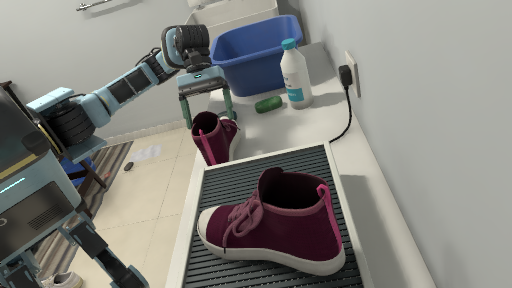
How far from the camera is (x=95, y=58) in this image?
2.591m

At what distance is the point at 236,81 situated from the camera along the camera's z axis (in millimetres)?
1152

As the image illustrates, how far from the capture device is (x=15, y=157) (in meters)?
0.769

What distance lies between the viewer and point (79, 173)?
2.411 m

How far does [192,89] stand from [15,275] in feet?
2.758

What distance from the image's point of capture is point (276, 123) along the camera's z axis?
1003 mm

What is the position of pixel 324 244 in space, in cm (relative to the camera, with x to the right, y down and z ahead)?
(8.6, 12.6, 43.9)

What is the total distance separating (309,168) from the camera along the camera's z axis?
673 mm

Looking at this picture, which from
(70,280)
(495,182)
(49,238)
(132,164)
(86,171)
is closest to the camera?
(495,182)

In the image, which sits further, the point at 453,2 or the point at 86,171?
the point at 86,171

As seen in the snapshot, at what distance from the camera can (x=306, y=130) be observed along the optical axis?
93.2cm

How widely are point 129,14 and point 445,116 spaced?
2.482 meters

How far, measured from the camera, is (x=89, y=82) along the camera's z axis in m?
2.699

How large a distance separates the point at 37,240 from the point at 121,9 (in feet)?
5.911

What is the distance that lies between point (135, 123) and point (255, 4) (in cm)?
139.4

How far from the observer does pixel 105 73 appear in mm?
2657

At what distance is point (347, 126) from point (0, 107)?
82.7 centimetres

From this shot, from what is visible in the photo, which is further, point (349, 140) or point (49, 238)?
point (49, 238)

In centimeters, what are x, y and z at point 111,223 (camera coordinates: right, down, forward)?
(-88.3, 48.6, 214.2)

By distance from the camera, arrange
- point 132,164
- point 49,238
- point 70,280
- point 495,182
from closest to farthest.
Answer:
1. point 495,182
2. point 70,280
3. point 49,238
4. point 132,164

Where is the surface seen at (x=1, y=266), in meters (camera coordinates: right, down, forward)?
(-0.756, 0.364, 1.041)

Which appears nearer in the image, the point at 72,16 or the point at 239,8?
the point at 239,8

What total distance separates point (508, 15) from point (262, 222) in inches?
13.57
